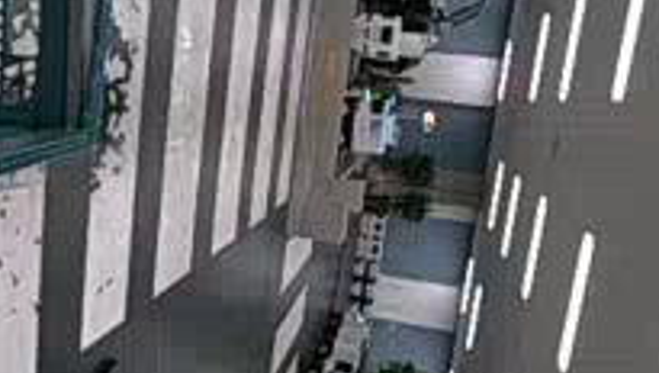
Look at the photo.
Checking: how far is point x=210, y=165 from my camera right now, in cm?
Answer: 390.5
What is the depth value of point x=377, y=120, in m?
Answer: 9.464
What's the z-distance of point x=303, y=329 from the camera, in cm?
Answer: 943.4
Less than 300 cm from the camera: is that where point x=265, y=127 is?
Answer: no
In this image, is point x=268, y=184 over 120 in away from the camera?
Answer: yes
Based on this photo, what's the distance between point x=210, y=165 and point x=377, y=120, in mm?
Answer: 5754
